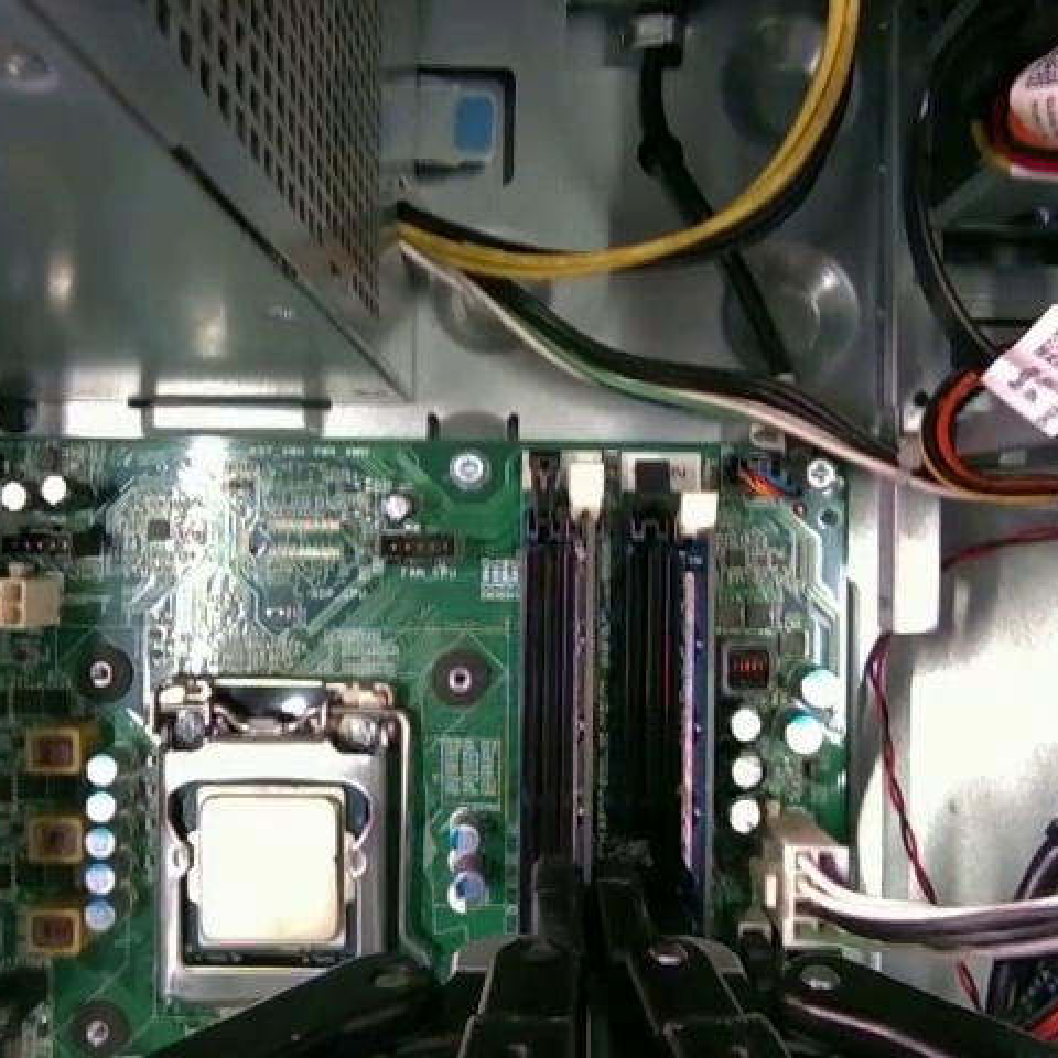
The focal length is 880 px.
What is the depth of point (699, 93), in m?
0.193
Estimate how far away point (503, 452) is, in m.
0.182
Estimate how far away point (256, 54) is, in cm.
8.6
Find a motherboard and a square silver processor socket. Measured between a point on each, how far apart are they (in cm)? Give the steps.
Motherboard: pixel (212, 717), depth ≈ 17.8 cm
Square silver processor socket: pixel (265, 882), depth ≈ 17.6 cm
Gap in the image plane ≈ 3.5 cm
Depth gap = 17.8 - 17.6 = 0.2 cm
Distance = √(gap in the image plane² + depth gap²) = √(3.5² + 0.2²) = 3.5 cm
